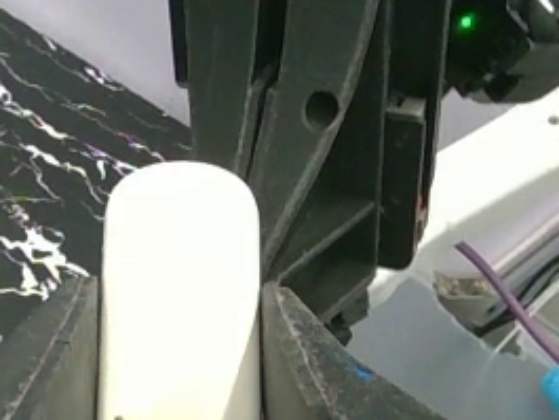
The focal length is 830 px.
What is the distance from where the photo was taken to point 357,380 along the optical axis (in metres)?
0.098

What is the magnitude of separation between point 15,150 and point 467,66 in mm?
418

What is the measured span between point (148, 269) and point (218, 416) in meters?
0.026

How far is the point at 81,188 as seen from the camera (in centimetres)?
64.9

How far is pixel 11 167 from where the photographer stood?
0.619 metres

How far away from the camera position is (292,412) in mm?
107

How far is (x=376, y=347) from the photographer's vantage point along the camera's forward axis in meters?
0.746

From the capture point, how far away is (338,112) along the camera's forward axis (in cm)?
19.7

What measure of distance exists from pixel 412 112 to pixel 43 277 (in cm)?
40.6

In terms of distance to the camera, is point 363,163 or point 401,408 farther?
point 363,163

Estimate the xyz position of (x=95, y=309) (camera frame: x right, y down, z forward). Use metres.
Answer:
(-0.030, 0.016, 0.133)

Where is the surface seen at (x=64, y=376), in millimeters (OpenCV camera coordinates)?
(-28, 22, 106)

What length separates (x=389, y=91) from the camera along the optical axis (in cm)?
23.1

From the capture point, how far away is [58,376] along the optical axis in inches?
3.94

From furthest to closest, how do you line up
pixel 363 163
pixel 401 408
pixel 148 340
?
pixel 363 163
pixel 148 340
pixel 401 408

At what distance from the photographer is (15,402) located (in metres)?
0.087

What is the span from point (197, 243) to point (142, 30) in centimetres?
67.8

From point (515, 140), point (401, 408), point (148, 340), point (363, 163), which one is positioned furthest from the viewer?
point (515, 140)

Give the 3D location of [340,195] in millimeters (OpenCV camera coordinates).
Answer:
(16, -4, 227)

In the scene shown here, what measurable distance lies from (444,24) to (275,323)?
0.397ft

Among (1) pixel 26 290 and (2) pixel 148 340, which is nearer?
(2) pixel 148 340

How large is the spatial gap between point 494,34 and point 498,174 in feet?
0.718

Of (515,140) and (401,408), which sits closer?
(401,408)
